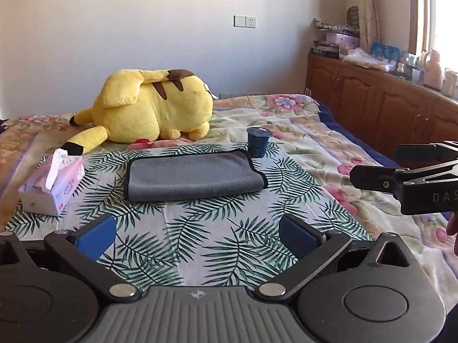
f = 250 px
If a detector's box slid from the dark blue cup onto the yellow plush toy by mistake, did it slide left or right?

Left

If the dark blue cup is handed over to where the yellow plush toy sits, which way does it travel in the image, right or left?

Left

